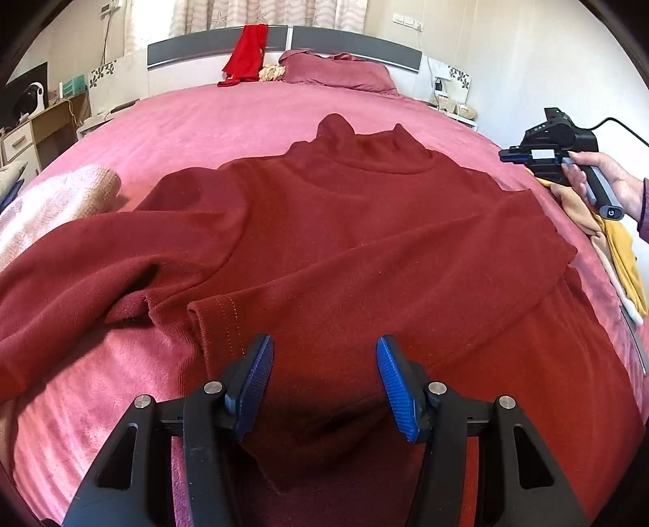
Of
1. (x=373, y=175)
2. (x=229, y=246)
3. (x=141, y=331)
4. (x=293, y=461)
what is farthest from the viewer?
(x=373, y=175)

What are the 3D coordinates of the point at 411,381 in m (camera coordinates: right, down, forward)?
(0.029, 0.037, 0.075)

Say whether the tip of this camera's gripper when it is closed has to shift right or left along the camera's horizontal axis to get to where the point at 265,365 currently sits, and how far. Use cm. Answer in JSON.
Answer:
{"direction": "left", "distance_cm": 2.3}

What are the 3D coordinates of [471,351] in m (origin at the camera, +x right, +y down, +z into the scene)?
(0.081, 0.044, 0.116)

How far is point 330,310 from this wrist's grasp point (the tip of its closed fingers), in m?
0.02

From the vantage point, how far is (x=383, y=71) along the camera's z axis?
1227 millimetres

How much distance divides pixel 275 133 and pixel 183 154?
143mm

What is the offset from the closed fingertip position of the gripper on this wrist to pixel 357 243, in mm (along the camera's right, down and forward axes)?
(22, -53, 31)

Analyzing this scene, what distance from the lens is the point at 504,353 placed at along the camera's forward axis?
0.12m

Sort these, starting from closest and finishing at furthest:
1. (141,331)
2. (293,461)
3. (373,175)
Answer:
(293,461) → (141,331) → (373,175)

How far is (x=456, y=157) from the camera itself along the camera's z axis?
1.297ft

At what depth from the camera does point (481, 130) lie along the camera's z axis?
56.17 inches

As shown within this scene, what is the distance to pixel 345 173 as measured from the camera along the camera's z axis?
22.5 cm

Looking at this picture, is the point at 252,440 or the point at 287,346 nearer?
the point at 252,440

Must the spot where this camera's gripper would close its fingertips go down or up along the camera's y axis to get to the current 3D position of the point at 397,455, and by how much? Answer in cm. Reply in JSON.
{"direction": "down", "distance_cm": 4.2}

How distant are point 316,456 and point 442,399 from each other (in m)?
0.05

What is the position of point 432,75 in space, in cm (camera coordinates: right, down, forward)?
(81.8, -148.4, 131.4)

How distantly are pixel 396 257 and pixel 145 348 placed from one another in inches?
6.06

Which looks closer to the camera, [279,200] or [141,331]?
[141,331]

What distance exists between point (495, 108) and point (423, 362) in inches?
81.62

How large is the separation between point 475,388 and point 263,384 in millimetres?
105

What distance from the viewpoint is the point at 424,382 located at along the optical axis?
7.4cm

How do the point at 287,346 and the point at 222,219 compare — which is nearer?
the point at 287,346

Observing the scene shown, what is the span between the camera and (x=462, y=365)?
0.11 metres

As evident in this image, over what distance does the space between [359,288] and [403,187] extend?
0.14 m

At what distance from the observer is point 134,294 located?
0.10 meters

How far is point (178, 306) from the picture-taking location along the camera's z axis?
0.10 metres
